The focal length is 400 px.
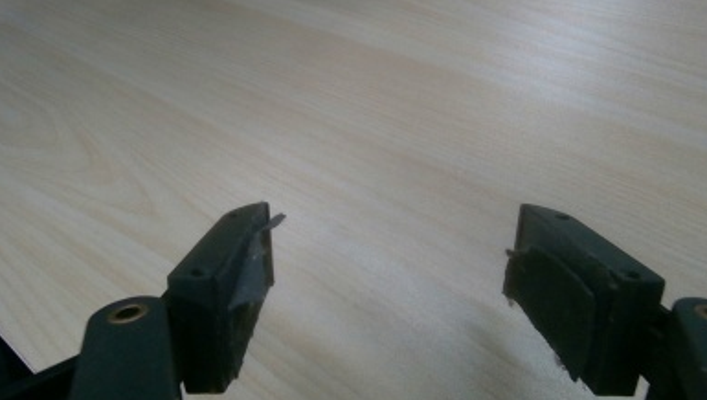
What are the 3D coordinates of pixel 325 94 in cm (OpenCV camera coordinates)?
(-1.3, -4.9, 18.7)

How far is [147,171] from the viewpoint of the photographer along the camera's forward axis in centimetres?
17.2

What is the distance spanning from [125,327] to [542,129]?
158 mm

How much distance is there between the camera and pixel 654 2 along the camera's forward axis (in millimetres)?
197

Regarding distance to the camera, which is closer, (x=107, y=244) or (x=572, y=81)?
(x=107, y=244)

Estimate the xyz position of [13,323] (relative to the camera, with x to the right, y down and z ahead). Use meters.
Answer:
(-0.119, 0.043, 0.139)

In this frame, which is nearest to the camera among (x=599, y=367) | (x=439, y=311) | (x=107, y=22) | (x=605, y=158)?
(x=599, y=367)

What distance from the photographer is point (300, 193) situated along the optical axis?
0.157 m

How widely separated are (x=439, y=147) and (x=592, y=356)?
0.105 m

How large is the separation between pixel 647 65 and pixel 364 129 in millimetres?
128

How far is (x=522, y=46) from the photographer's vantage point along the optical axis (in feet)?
0.623

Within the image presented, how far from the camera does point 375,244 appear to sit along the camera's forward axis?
141 mm

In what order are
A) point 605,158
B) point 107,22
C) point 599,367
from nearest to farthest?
point 599,367, point 605,158, point 107,22

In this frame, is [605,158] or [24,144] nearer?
[605,158]

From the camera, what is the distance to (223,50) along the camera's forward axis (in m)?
0.215

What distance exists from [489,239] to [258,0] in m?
0.196

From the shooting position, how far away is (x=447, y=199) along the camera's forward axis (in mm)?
148

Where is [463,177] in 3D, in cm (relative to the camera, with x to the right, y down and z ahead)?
(4.2, -0.9, 15.3)

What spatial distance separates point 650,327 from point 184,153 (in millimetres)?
171

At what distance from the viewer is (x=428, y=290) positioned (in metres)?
0.130

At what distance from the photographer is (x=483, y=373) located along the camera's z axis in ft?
0.376

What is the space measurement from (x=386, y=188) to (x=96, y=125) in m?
0.146

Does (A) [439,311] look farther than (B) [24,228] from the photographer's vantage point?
No
